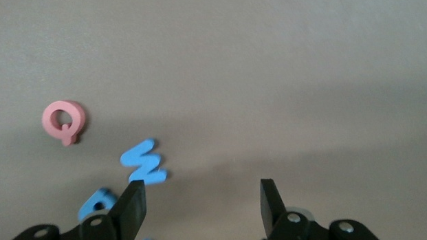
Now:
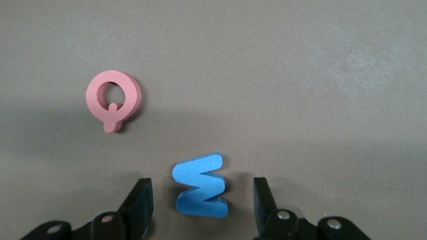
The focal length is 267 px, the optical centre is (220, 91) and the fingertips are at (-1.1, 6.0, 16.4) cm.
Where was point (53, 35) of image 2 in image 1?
[4, 86]
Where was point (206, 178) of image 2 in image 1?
[145, 157]
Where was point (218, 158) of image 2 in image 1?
[150, 142]
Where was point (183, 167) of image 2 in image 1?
[126, 154]
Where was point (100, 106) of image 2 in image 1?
[55, 128]
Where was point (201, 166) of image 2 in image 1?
[139, 151]
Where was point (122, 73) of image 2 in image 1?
[65, 101]
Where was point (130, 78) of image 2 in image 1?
[72, 104]
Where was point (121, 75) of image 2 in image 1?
[65, 103]
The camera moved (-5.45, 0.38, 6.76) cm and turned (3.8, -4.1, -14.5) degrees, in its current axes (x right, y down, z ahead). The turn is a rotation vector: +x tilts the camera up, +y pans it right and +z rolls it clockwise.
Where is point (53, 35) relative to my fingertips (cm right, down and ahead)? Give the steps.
Same point in image 1: (4, 86)
Lens distortion: small
Without the rotation = (4, 86) rotated by (-3.8, 4.1, 14.5) degrees = (40, 55)
Shift in y = 55 - 35 = 20 px
Pixels from centre = 55 - 91 = -36 px
Depth = (focal length * move down - pixels from centre * move ahead) / shift = (267 * 0.38 - (-36) * 6.76) / 20 = (101.46 - (-243.36)) / 20 = 344.82 / 20 = 17.2 cm
Right of the camera = (x - centre x) * depth / focal length = (53 - 220) * 17.2 / 267 = -10.8 cm
Down from the camera = (y - centre y) * depth / focal length = (35 - 91) * 17.2 / 267 = -3.6 cm
Offset = (right, down, depth) - fingertips = (-10.8, -3.6, 17.2) - (-1.1, 6.0, 16.4) = (-9.7, -9.6, 0.8) cm
Between the fingers? no
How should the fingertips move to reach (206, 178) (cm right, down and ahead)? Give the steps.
Same point in image 1: (145, 157)
Lens distortion: small
Without the rotation = (145, 157) rotated by (-3.8, 4.1, 14.5) degrees = (148, 156)
Shift in x = 148 - 206 = -58 px
Pixels from centre = 148 - 220 = -72 px
Depth = (focal length * move right - pixels from centre * move ahead) / shift = (267 * (-5.45) - (-72) * 6.76) / (-58) = (-1455.15 - (-486.72)) / (-58) = -968.43 / (-58) = 16.7 cm
Right of the camera = (x - centre x) * depth / focal length = (206 - 220) * 16.7 / 267 = -0.9 cm
Down from the camera = (y - centre y) * depth / focal length = (178 - 91) * 16.7 / 267 = 5.4 cm
Offset = (right, down, depth) - fingertips = (-0.9, 5.4, 16.7) - (-1.1, 6.0, 16.4) = (0.2, -0.6, 0.3) cm
Between the fingers? yes
